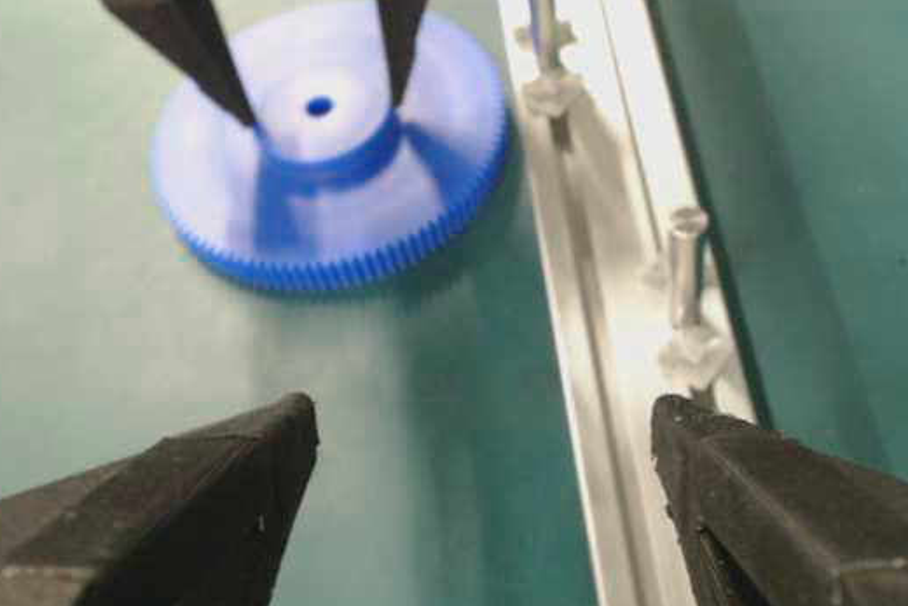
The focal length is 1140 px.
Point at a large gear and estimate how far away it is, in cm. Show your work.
Position in the image: (332, 198)
Edge pixels: (154, 182), (506, 111)
Apparent size = sqrt((506 - 154)^2 + (182 - 111)^2) = 359 px
True size: about 15.0 cm
Distance from the camera = focal length * true size / apparent size = 1140 * 15.0 / 359 = 47.6 cm
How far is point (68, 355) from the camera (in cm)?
44.8
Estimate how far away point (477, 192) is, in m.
0.451
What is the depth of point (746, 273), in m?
0.426
